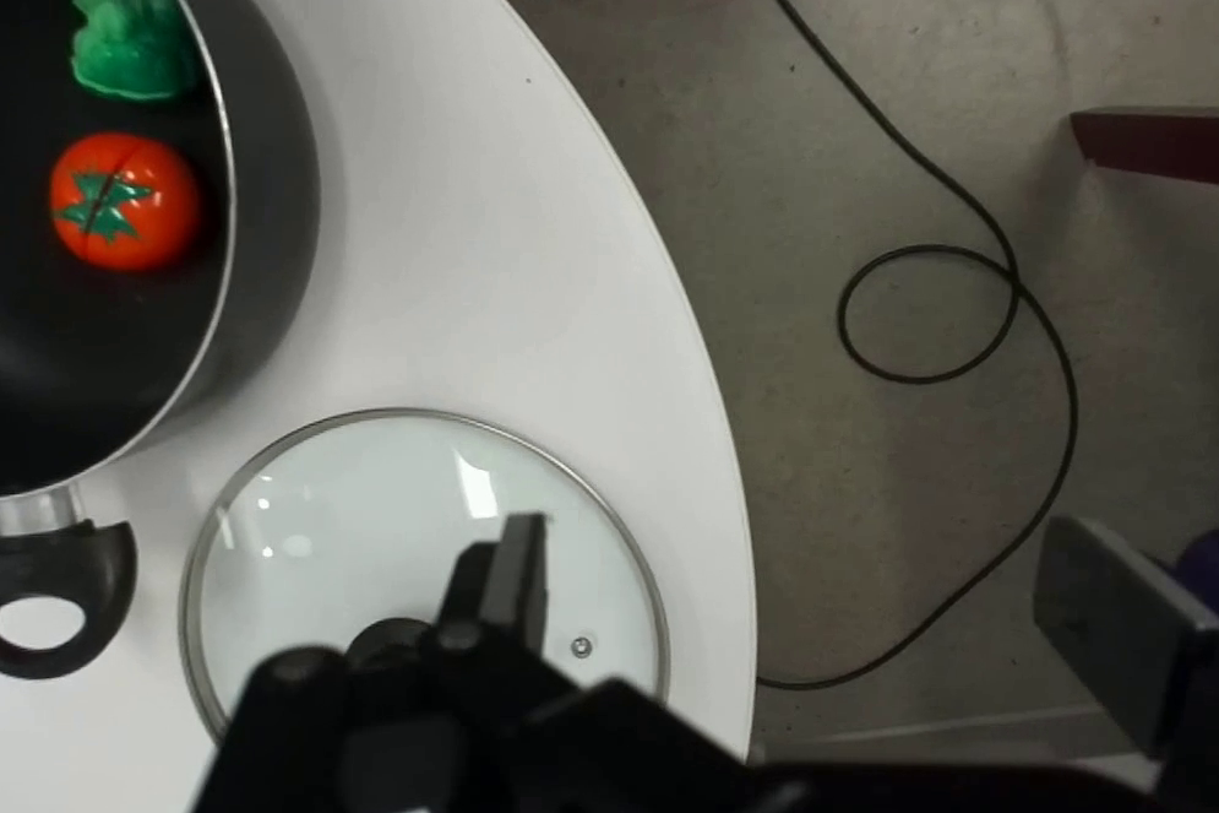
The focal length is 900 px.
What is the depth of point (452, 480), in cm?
42.7
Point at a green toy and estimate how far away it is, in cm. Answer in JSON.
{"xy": [135, 63], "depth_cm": 35.5}
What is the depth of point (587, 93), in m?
1.124
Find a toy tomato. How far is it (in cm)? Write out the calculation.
Position in the image: (124, 185)
Edge pixels: (125, 134), (125, 270)
Size in the image = 270 - 134 = 136 px
Physical size: about 5.5 cm
Depth = focal length * physical size / size in the image = 900 * 5.5 / 136 = 36.4 cm
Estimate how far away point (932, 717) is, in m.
1.289
